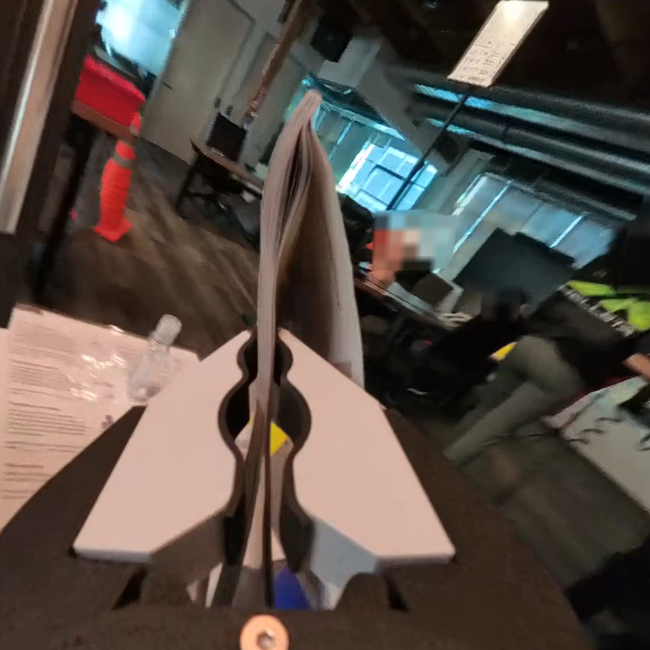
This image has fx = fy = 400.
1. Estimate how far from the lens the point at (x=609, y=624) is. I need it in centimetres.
155
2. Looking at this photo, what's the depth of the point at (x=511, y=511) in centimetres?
247
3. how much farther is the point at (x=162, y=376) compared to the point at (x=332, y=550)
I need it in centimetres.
35
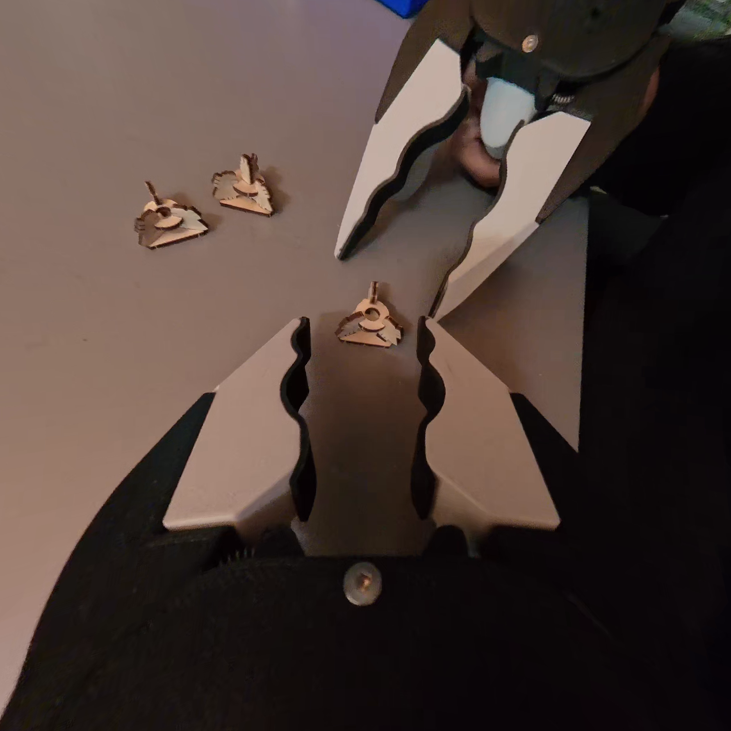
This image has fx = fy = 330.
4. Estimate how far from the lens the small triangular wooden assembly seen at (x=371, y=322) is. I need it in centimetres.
16
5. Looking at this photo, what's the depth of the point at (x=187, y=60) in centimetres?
21
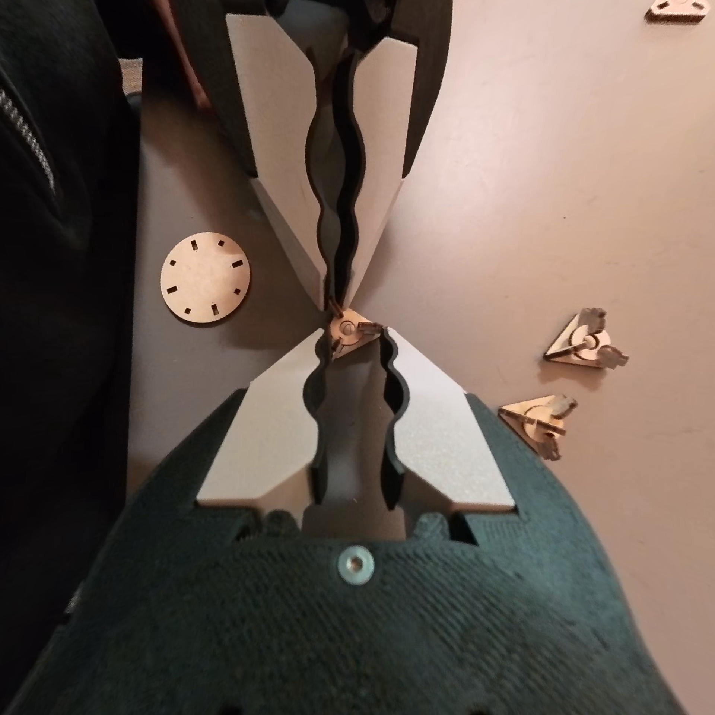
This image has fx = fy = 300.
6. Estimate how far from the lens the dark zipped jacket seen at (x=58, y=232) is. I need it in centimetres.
13
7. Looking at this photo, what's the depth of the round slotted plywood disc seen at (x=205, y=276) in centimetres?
17
